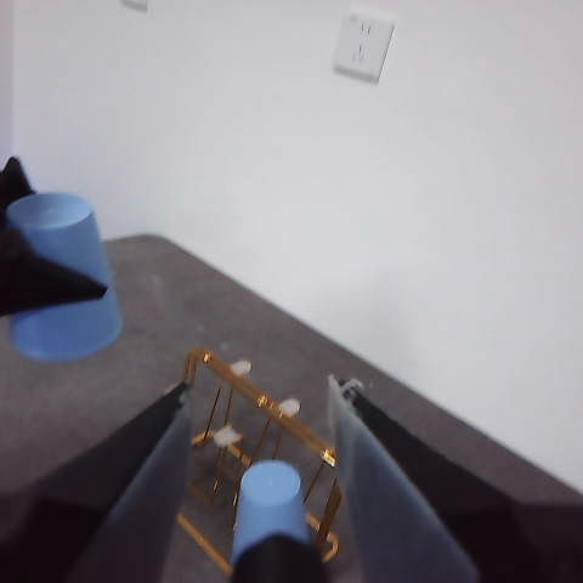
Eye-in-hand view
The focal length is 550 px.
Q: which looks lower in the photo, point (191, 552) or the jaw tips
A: point (191, 552)
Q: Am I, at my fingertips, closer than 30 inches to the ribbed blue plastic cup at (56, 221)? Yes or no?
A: yes
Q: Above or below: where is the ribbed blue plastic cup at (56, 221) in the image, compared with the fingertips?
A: above
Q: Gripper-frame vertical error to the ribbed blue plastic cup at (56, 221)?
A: down 0.9 inches
